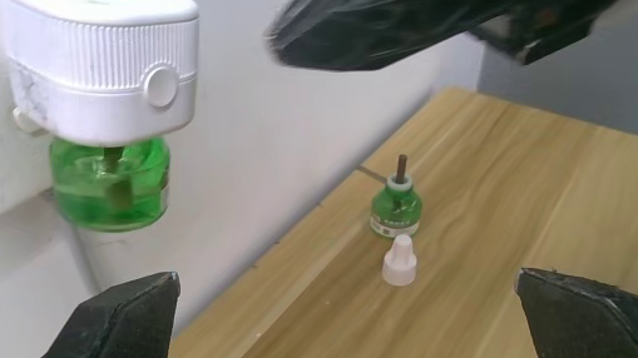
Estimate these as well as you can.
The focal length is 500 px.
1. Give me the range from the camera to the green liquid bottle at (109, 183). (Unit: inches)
7.0 inches.
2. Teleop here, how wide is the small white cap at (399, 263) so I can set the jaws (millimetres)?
26 millimetres.
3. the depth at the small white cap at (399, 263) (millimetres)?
383 millimetres.
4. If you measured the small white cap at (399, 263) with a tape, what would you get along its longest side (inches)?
1.5 inches.
